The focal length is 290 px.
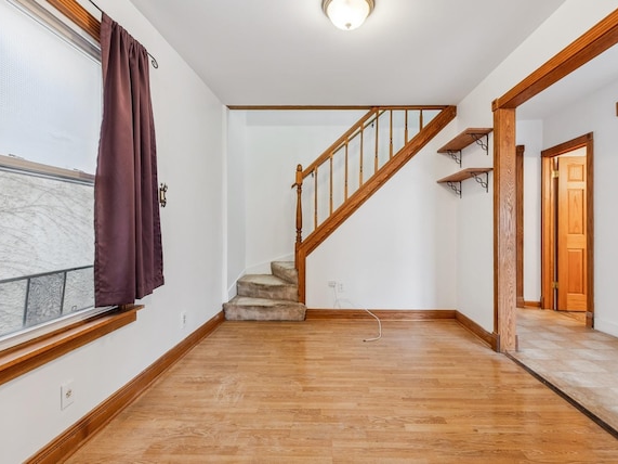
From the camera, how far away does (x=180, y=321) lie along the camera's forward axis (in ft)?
7.99

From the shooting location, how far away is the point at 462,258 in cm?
323

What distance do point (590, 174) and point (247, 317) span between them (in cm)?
407

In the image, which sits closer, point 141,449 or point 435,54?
point 141,449

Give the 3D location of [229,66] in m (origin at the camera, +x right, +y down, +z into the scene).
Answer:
(-0.67, -1.42, 2.51)

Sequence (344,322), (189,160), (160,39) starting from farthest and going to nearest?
(344,322), (189,160), (160,39)

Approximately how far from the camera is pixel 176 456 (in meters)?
1.42

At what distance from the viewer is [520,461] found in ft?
4.43

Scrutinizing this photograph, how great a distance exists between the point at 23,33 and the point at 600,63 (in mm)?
4022

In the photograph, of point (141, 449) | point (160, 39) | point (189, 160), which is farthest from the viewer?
point (189, 160)

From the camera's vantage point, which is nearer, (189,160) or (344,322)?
(189,160)

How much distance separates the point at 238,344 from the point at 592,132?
4269 mm

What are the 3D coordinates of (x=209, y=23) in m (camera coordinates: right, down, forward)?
(-0.66, -1.39, 1.95)

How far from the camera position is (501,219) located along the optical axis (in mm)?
2467

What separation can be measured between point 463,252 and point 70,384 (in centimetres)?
342

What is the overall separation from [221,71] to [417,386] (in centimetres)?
298

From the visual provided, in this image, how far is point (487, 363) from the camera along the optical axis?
7.53ft

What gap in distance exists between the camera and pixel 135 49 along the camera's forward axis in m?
1.75

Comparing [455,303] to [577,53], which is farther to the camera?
[455,303]

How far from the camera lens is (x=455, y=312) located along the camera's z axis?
3.37 metres

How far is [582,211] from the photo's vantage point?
11.8 ft

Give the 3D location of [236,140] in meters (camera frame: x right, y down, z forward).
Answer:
(-0.93, -1.18, 3.78)

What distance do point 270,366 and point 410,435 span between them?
1134 millimetres
